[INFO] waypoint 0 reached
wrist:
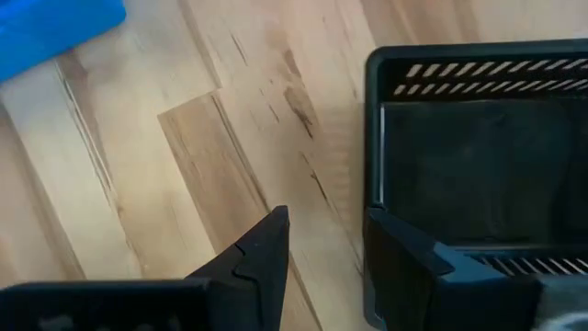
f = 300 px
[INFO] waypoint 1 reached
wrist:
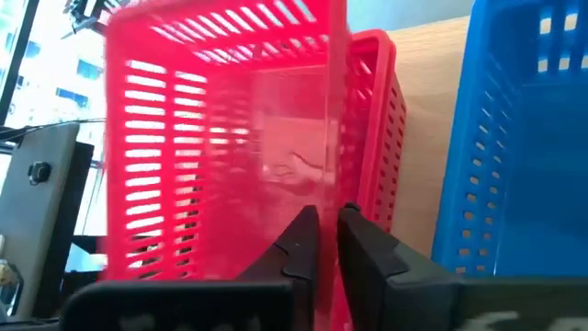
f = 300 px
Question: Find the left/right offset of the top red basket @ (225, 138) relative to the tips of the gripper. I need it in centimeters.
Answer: 6.1 cm to the left.

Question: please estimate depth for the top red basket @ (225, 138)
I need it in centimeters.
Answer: Around 20.4 cm.

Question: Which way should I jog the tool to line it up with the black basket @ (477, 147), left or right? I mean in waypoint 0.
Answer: Right.

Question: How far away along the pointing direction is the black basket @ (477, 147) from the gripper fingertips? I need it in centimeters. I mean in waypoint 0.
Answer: Around 5.9 cm.

